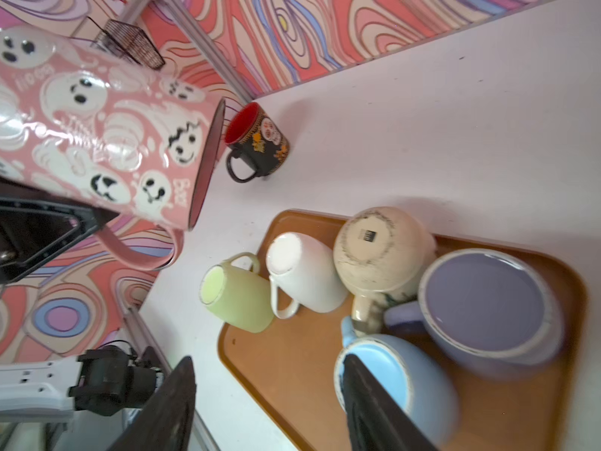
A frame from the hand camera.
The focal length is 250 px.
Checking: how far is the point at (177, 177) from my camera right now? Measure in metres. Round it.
0.12m
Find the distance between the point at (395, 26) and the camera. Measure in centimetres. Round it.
52cm
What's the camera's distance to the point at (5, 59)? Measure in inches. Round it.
4in
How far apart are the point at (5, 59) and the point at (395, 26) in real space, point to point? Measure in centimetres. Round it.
60cm
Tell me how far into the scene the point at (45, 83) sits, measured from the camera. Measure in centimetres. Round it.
11cm
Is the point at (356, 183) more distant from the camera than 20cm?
Yes
